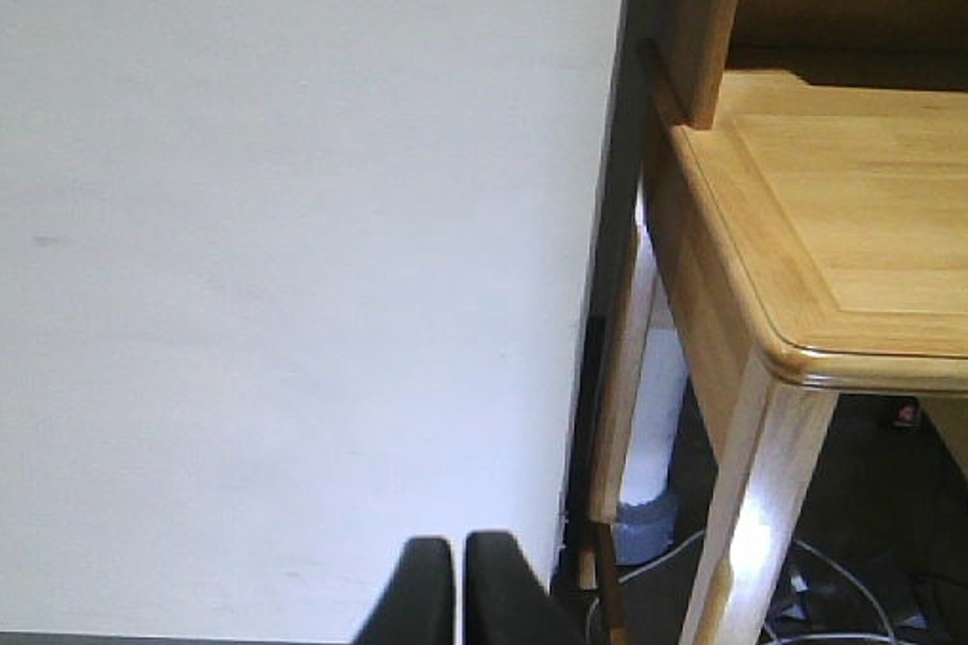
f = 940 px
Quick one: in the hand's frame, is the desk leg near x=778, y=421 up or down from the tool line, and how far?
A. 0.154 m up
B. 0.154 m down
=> B.
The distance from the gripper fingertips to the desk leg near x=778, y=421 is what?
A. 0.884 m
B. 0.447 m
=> B.
